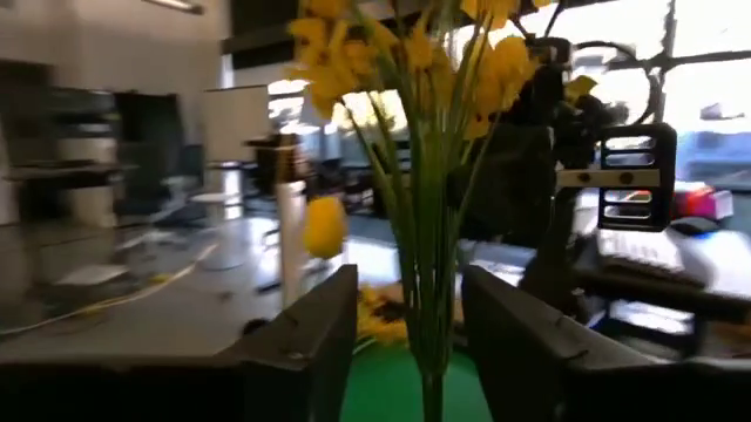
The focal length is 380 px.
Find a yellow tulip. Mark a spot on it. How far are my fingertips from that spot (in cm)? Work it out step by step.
Where the fingertips would meet: pixel (414, 281), depth ≈ 11.0 cm
Yellow tulip: pixel (324, 233), depth ≈ 28.3 cm
Forward = object depth - fingertip depth = 28.3 - 11.0 = 17.3 cm
Right of the fingertips ≈ -5.1 cm
Down from the fingertips ≈ -0.5 cm
Total distance = sqrt(forward^2 + right^2 + down^2) = sqrt(17.3^2 + (-5.1)^2 + (-0.5)^2) = 18.0 cm
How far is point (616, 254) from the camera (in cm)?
82.3
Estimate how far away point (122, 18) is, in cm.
390.5
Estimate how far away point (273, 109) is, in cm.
397.9
